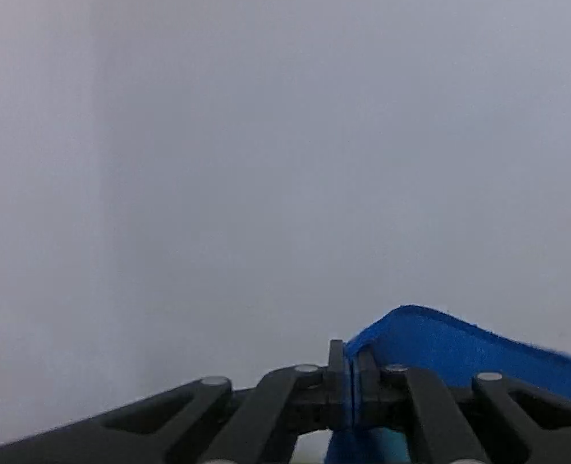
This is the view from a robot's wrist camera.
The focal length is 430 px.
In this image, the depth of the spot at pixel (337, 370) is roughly 10.5 centimetres.
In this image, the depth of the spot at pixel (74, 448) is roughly 6.3 centimetres.
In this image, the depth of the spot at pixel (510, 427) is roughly 6.6 centimetres.
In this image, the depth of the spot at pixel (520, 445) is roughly 6.1 centimetres.
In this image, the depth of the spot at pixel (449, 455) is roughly 6.0 centimetres.
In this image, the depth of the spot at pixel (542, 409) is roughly 7.4 centimetres.
